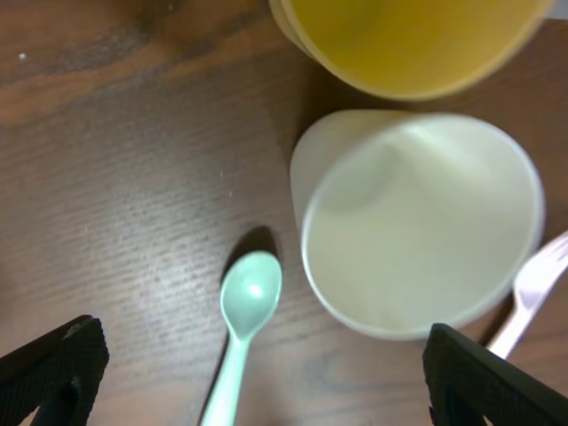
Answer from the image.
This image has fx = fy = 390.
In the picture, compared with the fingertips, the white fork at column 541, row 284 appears higher.
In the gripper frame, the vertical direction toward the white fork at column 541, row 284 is down.
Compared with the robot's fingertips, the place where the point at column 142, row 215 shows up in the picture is higher.
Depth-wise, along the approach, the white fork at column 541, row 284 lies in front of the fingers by 118 mm.
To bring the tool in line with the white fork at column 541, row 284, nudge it right.
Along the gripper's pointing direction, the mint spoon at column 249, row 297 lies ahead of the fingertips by 98 mm.
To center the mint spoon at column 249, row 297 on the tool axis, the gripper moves 6 mm left and 58 mm down.
